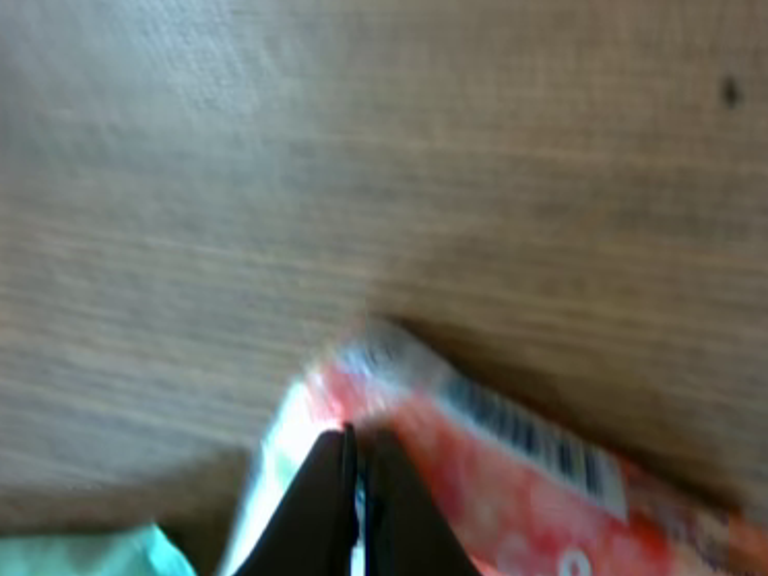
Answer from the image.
[request] Where is the crinkly packet left-right relative to the gripper fingers, and how far?
[A] 3 cm right [B] 3 cm left
[reply] A
[request] Determine whether the barcode is within 1.3 cm of the end-effector fingertips.
[A] No [B] Yes
[reply] A
[request] My hand camera: how far up or down to the crinkly packet from my aim (centimeters)? Round it.
[reply] 1 cm down
